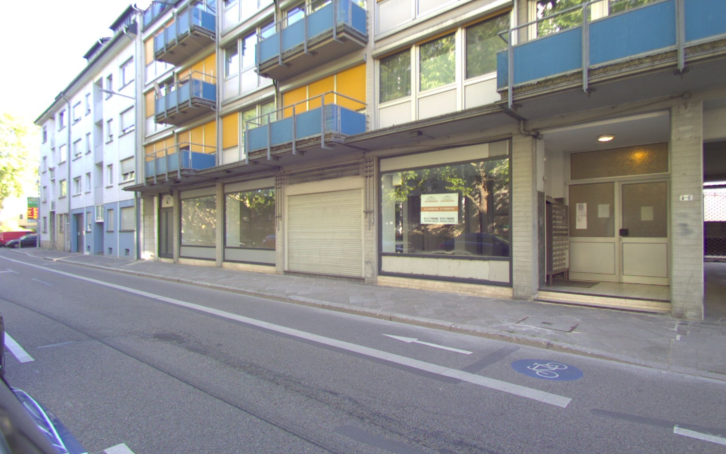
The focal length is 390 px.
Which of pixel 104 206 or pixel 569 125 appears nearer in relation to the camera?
pixel 569 125

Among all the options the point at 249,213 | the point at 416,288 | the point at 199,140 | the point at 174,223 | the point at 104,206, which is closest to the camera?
the point at 416,288

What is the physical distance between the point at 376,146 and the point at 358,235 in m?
2.45

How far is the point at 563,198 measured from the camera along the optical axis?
948 centimetres

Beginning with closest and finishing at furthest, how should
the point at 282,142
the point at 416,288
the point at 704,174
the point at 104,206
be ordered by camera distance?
the point at 704,174
the point at 416,288
the point at 282,142
the point at 104,206

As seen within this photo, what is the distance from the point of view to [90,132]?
27537mm

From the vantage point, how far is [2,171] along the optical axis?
72812mm

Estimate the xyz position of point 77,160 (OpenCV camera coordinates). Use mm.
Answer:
(-22081, -4955, 29904)

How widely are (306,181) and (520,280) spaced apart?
23.2 ft

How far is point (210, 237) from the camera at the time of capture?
19.5m

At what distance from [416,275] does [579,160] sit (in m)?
4.81

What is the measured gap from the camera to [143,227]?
2084 cm

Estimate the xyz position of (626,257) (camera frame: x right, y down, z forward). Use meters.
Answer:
(5.91, 0.67, 8.86)

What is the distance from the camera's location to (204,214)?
19300mm

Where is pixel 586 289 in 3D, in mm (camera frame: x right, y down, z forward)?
(5238, 1418, 9240)

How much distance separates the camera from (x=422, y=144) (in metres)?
9.47

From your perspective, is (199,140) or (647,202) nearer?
(647,202)

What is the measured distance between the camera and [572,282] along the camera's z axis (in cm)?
910

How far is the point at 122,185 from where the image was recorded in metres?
23.0

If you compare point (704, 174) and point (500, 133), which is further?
point (500, 133)

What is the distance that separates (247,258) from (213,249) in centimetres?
257

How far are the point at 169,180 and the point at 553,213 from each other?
14.1 meters

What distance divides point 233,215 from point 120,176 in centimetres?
1223
